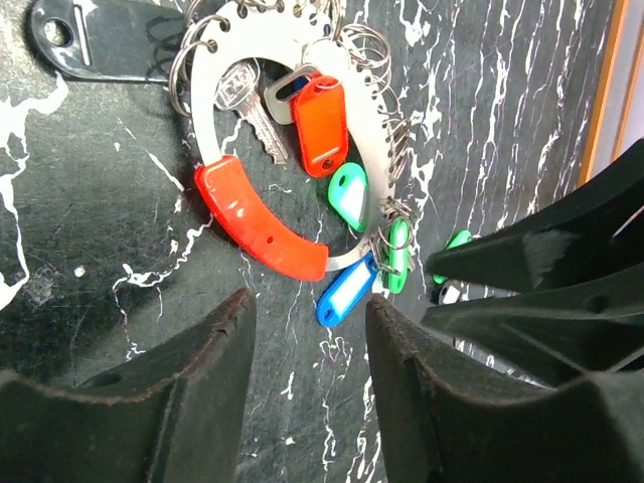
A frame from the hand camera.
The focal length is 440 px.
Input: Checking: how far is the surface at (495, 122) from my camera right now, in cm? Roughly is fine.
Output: 34cm
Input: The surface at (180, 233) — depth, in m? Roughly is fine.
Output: 0.15m
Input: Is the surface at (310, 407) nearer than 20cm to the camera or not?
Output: no
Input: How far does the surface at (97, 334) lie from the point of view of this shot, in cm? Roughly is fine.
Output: 14cm
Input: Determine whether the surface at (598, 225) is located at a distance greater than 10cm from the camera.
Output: yes
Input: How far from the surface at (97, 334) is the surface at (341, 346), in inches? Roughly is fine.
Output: 6in
